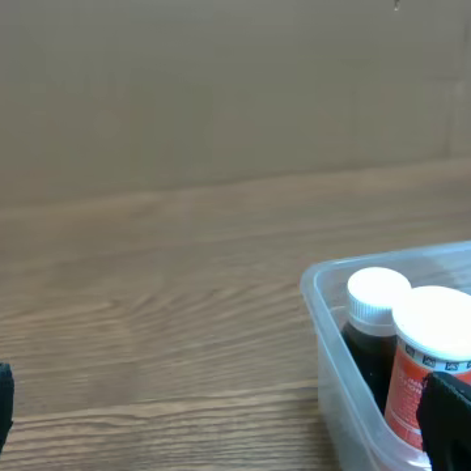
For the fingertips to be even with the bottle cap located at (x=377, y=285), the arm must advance 10.2cm.
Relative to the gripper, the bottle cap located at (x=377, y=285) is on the right.
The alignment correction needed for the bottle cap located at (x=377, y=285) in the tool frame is 7.8cm right and 3.9cm down.
